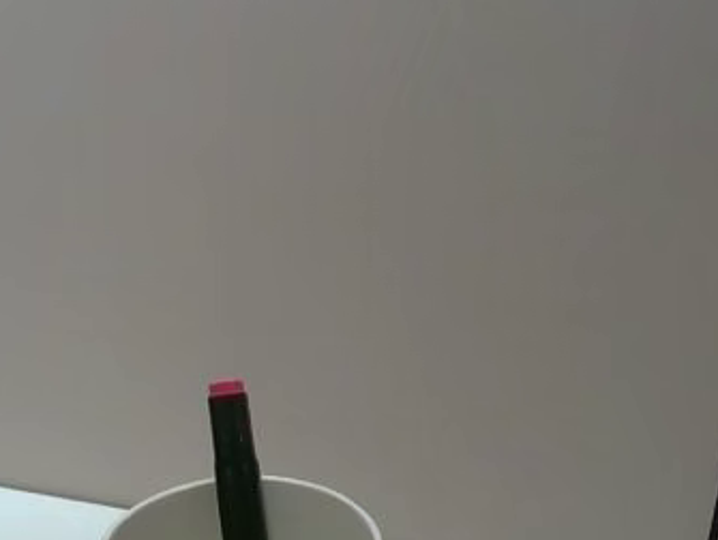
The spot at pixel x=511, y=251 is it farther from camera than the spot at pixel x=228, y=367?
nope
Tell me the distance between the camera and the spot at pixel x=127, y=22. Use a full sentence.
The spot at pixel x=127, y=22 has a depth from the camera of 40.3 cm.
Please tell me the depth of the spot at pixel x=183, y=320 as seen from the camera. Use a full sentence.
In camera coordinates, the spot at pixel x=183, y=320 has a depth of 44.1 cm.
